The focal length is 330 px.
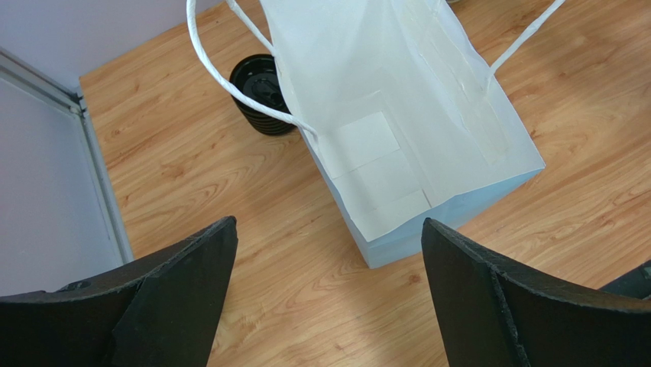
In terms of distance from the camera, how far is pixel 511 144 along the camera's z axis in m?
0.210

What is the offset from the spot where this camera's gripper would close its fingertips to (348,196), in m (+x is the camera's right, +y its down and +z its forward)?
(0.025, -0.004, 0.322)

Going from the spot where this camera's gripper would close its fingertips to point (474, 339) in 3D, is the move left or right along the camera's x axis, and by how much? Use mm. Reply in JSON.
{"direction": "right", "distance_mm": 43}

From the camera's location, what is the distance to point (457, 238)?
11.6 cm

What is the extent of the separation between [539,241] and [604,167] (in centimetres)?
13.9

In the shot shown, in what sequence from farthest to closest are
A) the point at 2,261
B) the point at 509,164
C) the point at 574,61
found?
the point at 574,61, the point at 2,261, the point at 509,164

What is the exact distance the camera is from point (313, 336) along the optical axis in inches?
16.85

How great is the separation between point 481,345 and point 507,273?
0.074 feet

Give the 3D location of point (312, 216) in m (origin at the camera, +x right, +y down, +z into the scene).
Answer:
(-0.027, 0.043, 0.473)

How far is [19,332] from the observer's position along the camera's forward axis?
0.048 meters

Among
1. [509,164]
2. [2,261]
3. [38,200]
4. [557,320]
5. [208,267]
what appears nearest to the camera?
[557,320]

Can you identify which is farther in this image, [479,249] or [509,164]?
[509,164]

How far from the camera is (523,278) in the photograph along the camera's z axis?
0.081m

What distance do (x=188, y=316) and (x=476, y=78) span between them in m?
0.221

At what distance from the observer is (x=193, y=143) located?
1.745 ft

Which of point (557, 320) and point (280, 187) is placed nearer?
point (557, 320)

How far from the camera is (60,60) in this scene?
56.0 centimetres

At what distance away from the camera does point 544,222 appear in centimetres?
43.1

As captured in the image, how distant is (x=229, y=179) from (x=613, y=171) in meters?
0.539

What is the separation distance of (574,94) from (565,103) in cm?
2.0

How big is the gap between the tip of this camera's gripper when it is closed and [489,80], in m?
0.145

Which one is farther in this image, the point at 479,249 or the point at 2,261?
the point at 2,261

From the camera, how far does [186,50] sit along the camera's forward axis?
588 millimetres

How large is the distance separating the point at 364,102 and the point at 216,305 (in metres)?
0.386

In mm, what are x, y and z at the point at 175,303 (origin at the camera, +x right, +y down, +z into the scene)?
(-43, 32, 90)

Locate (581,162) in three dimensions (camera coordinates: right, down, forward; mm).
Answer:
(342, -33, 446)

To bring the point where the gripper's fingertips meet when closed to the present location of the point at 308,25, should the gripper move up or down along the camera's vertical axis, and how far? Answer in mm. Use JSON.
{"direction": "up", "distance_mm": 166}
